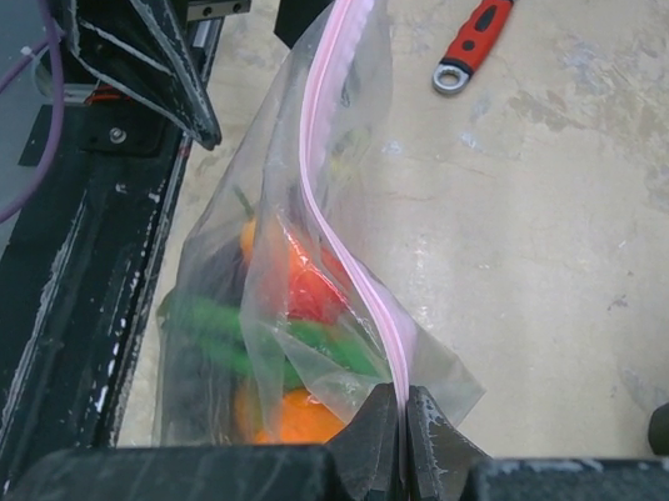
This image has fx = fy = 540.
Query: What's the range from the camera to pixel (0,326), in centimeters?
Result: 44.6
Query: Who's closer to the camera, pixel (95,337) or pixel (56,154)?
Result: pixel (95,337)
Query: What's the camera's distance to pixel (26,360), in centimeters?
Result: 43.3
